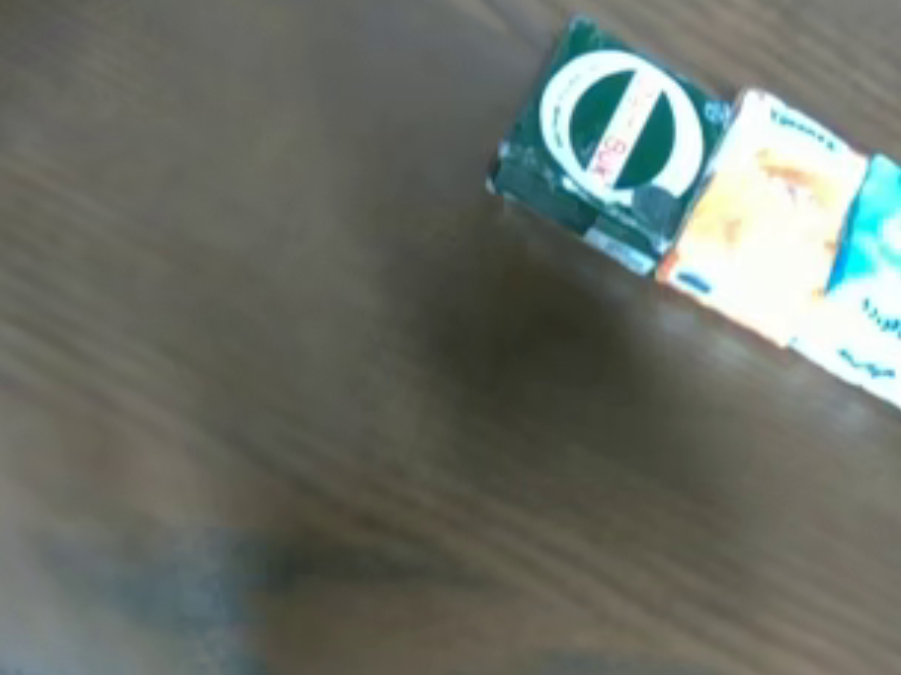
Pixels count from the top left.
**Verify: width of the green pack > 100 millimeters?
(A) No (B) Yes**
A

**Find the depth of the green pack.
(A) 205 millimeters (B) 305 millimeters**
B

